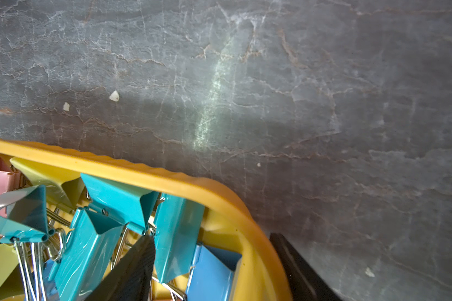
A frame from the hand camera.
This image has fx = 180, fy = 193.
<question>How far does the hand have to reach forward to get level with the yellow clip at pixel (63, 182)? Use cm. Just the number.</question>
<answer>4.3</answer>
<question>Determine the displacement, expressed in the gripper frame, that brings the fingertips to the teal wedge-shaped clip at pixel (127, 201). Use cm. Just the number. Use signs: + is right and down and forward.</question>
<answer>(-5.3, -0.4, +2.6)</answer>
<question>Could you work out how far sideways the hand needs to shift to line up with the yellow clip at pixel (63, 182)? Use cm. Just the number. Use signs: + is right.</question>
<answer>-10.5</answer>
